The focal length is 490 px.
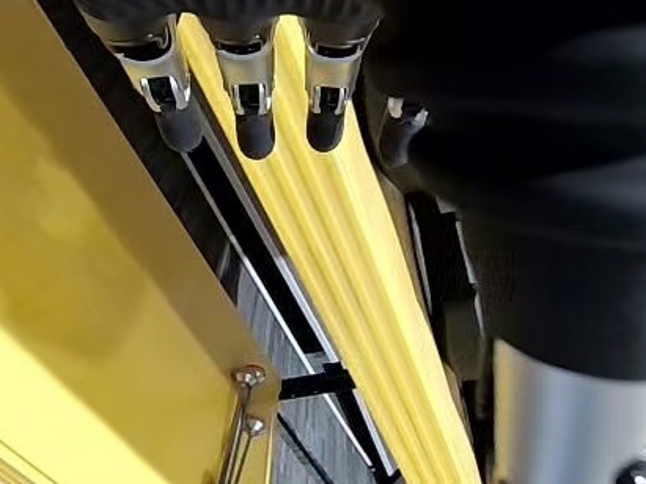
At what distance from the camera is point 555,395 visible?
0.064m

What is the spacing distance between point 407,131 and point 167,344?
0.597 meters

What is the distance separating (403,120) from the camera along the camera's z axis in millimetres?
148

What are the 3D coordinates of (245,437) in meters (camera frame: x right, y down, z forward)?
(-0.124, 0.314, 0.772)

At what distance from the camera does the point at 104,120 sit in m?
0.659

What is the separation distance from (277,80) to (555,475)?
0.181 metres

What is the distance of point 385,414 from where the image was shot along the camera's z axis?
14.25 inches

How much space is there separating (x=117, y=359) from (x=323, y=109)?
1.640ft

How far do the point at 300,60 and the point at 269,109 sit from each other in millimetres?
51

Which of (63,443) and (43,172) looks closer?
(63,443)

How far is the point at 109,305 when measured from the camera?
57.1cm

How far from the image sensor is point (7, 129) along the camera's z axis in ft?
1.614

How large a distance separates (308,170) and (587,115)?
191mm

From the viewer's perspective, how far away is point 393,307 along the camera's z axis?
0.986ft

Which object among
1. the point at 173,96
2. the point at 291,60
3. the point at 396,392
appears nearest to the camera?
the point at 173,96

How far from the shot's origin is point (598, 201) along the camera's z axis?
0.053m

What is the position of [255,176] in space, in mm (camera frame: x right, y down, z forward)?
(-33, -32, 237)

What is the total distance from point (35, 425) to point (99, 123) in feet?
1.297

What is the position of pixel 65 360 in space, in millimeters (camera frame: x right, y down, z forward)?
(-268, 123, 487)

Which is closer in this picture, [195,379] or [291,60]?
[291,60]

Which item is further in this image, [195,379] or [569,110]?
[195,379]

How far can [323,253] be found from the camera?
10.60 inches

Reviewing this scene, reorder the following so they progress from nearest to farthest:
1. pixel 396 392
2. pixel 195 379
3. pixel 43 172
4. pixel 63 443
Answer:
pixel 396 392
pixel 63 443
pixel 43 172
pixel 195 379
